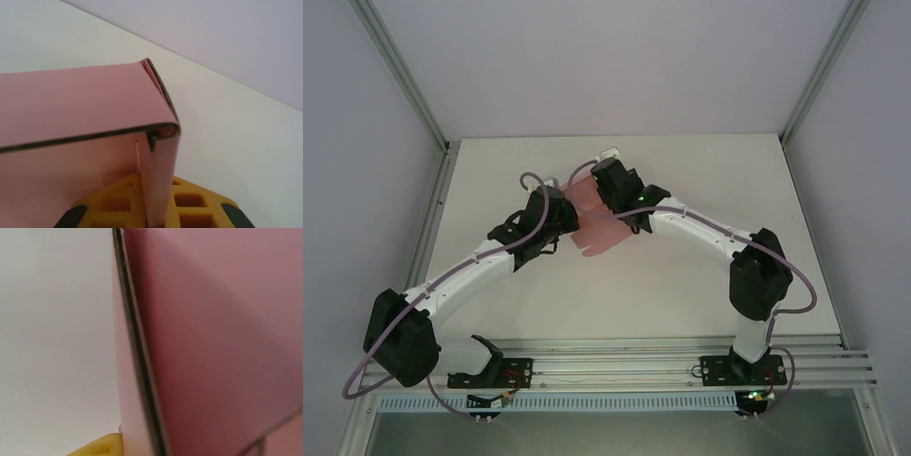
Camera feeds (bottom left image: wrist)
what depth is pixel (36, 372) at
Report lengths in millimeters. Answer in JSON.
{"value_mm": 257}
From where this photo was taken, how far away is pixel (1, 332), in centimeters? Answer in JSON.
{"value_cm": 25.3}
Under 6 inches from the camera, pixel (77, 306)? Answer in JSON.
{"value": false}
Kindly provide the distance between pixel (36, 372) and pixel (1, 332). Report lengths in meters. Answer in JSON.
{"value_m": 0.042}
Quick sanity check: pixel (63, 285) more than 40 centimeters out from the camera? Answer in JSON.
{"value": false}
